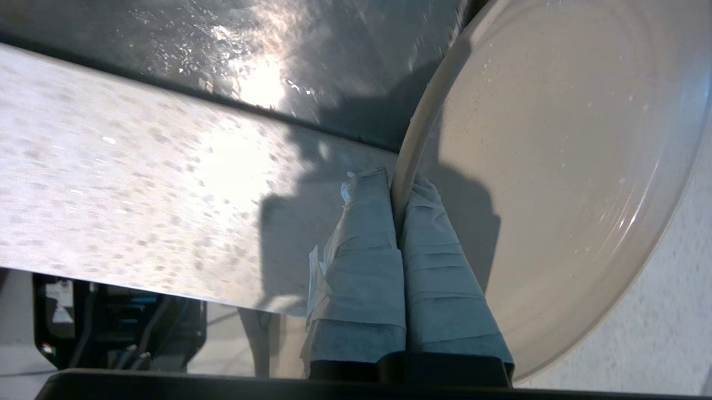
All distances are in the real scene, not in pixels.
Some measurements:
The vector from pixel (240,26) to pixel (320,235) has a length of 122 mm.
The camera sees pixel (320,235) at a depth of 191 mm.
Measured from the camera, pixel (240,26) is 193 mm away.
